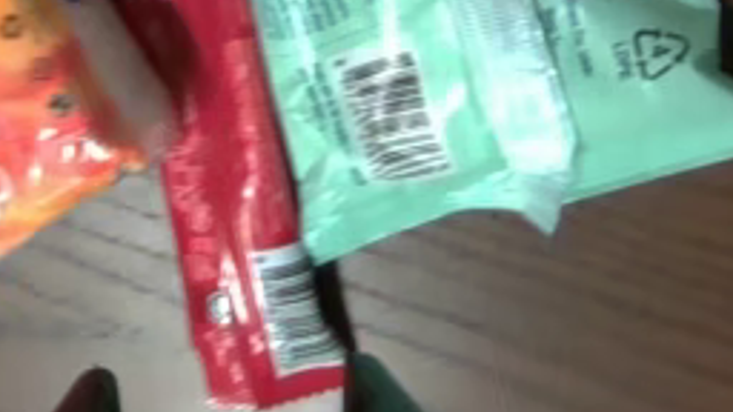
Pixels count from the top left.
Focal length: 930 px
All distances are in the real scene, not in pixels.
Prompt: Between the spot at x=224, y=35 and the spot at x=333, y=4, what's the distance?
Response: 2.5 centimeters

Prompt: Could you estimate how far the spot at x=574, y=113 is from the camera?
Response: 16.6 centimeters

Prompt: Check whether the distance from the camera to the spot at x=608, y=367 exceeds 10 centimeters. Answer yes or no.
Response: Yes

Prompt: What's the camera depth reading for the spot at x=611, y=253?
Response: 19.5 centimeters

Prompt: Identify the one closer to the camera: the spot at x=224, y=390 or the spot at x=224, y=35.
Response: The spot at x=224, y=35

